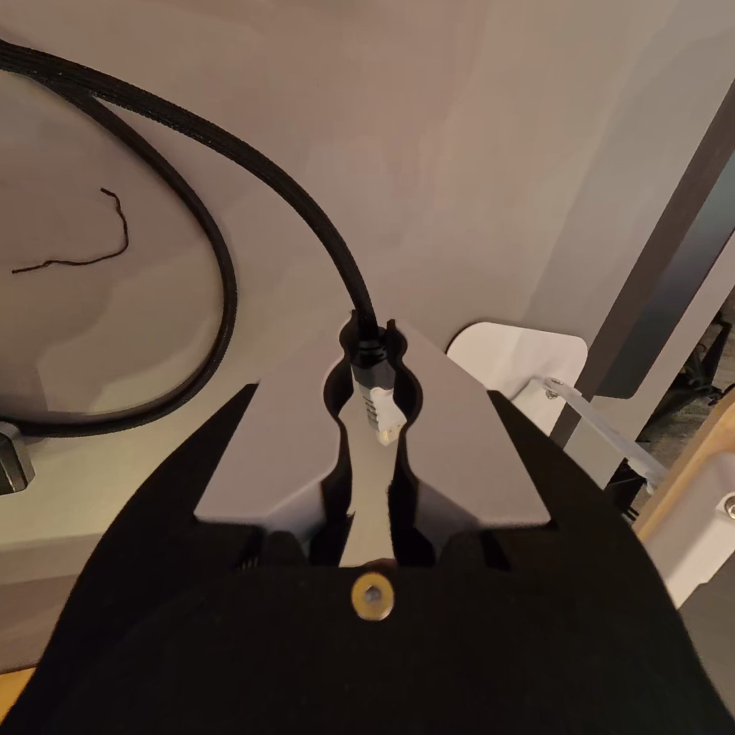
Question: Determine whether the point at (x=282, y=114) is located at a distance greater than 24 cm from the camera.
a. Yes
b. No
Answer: b.

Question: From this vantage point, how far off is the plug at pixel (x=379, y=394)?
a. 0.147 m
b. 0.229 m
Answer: a.

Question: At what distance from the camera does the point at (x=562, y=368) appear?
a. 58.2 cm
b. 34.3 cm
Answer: b.

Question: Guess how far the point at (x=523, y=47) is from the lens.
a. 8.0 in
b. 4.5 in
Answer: a.

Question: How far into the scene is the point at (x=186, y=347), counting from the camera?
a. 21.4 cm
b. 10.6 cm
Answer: a.

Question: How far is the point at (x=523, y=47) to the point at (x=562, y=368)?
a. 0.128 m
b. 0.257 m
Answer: b.

